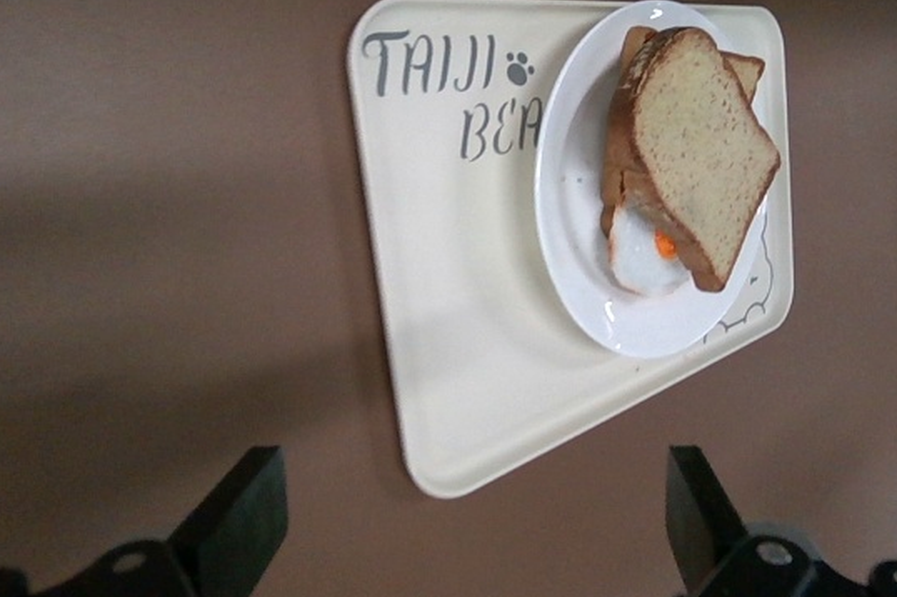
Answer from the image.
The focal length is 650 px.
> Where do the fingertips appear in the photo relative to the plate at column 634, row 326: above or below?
below
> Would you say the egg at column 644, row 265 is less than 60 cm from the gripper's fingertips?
yes
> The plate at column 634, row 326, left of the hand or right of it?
right
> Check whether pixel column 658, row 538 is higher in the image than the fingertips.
no
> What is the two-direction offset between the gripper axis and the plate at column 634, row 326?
right 3.5 in, then down 1.5 in
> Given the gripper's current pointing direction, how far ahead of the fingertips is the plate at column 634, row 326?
10.9 in
